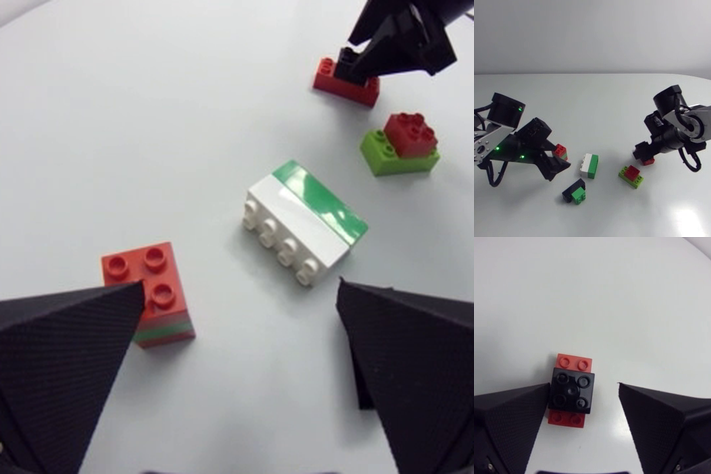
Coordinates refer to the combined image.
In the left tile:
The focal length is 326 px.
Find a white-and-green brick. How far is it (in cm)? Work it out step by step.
Pixel: (305, 224)
Opposite edges: (260, 181), (339, 260)
Size in the image = √((339 - 260)² + (260 - 181)²) = 112 px
Physical size ≈ 6.3 cm
Distance from the camera = focal length × physical size / size in the image = 326 × 6.3 / 112 = 18.3 cm
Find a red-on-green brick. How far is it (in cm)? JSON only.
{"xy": [151, 291], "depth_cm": 11.9}
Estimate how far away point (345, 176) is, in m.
0.235
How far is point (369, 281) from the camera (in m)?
0.190
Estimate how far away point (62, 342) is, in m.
0.061
